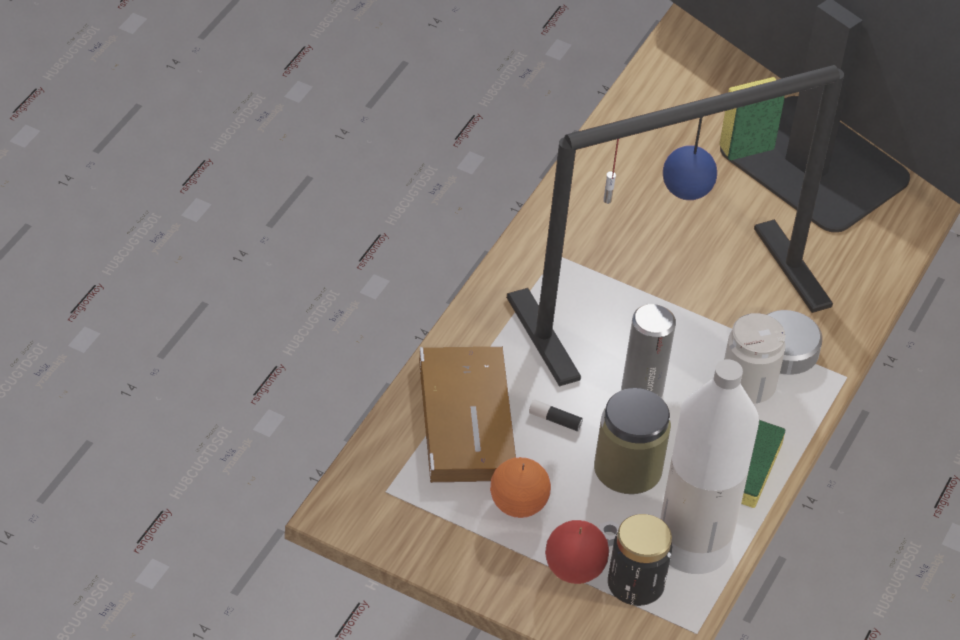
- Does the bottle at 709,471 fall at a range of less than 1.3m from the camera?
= No.
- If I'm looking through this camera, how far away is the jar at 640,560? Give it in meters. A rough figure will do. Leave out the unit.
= 3.1
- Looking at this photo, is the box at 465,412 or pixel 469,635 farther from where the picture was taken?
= pixel 469,635
